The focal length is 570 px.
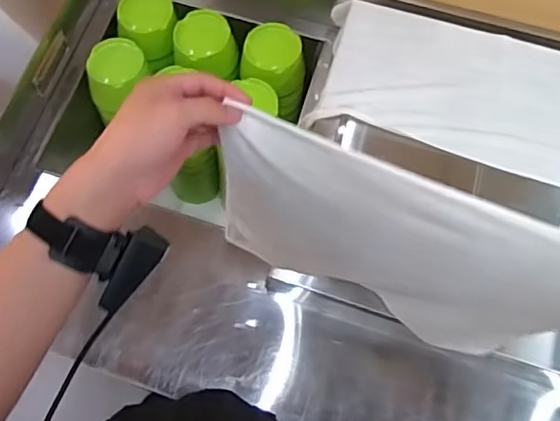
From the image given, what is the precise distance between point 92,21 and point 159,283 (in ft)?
1.561

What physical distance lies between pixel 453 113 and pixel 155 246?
49.7 centimetres

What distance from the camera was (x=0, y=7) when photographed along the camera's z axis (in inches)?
34.55

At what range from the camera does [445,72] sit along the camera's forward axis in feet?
2.683

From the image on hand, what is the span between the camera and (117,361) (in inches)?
30.28

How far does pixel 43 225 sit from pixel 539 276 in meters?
0.395

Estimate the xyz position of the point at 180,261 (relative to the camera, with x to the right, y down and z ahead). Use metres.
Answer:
(-0.139, 0.069, 0.791)

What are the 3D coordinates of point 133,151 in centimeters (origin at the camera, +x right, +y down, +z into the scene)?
(-11.1, -4.5, 42.2)

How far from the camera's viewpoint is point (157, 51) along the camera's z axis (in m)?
0.891

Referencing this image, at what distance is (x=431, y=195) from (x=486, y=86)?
1.351 ft

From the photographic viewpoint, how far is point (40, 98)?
0.832 m

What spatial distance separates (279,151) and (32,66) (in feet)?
1.607

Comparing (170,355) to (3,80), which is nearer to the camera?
(170,355)

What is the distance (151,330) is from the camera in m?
0.780

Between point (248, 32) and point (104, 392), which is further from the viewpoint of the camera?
point (248, 32)

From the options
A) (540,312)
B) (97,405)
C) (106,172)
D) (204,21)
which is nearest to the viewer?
(106,172)

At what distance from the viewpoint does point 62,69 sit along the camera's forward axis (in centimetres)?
87.8

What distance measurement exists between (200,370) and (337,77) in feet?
1.431

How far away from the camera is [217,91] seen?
1.566 ft

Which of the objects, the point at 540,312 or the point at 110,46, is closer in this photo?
the point at 540,312

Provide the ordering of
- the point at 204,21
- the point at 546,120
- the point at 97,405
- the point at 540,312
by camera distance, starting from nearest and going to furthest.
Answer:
1. the point at 540,312
2. the point at 97,405
3. the point at 546,120
4. the point at 204,21

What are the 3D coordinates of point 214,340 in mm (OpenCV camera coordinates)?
(-89, 170, 774)

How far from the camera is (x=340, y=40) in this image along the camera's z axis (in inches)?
32.32
